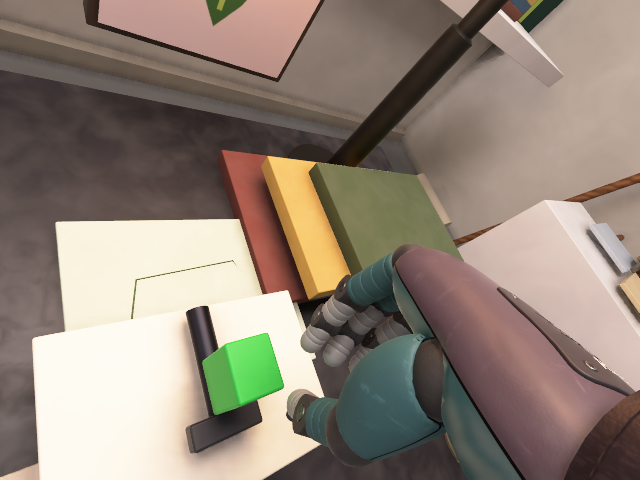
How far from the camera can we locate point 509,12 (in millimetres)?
1279

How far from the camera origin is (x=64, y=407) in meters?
0.202

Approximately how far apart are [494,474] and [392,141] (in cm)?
293.9

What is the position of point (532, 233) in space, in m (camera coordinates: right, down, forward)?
(0.786, -0.024, 1.209)

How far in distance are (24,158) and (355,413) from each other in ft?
1.515

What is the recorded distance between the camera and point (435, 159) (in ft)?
8.695

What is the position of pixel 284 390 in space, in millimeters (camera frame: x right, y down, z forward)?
(-31, 131, 284)

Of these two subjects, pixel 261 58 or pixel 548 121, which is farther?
pixel 548 121

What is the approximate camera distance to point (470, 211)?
2458mm

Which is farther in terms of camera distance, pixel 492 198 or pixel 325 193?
pixel 492 198

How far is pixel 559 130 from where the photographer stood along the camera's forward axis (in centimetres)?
201.4

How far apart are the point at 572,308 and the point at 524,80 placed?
5.573 ft

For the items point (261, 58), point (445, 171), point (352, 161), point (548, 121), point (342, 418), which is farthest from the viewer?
point (445, 171)

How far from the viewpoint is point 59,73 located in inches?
52.74

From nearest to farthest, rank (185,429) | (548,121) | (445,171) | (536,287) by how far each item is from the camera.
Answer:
(185,429), (536,287), (548,121), (445,171)

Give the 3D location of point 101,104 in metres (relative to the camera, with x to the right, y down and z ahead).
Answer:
(-0.308, -0.191, 0.461)

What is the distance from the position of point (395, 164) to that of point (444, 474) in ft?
7.818

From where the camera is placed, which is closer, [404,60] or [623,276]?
[623,276]

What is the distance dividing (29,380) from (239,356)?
9.21 inches

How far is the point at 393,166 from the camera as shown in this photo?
2586 millimetres

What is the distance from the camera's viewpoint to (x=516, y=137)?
7.204ft

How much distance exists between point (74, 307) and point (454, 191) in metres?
2.609

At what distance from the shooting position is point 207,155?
52.4 cm
